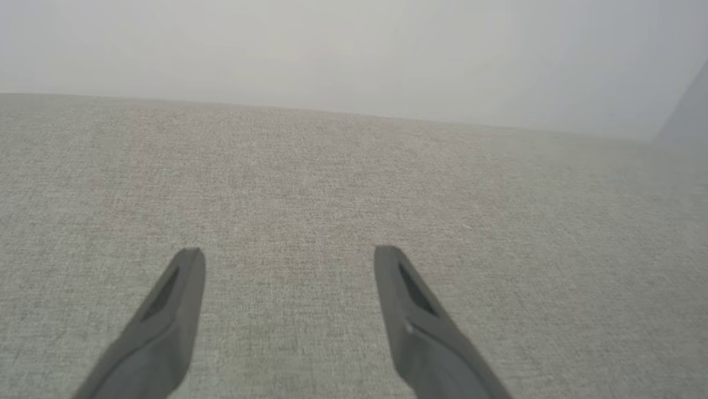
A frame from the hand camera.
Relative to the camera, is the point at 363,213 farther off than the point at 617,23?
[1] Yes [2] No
[2] No
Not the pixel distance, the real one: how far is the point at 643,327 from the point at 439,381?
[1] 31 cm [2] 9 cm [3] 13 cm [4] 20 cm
[4] 20 cm
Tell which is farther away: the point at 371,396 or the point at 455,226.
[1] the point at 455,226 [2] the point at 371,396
[1] the point at 455,226
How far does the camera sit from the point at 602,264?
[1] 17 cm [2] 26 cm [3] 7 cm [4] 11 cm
[2] 26 cm
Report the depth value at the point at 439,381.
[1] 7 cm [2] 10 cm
[1] 7 cm
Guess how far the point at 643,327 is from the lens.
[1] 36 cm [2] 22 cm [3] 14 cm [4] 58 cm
[2] 22 cm
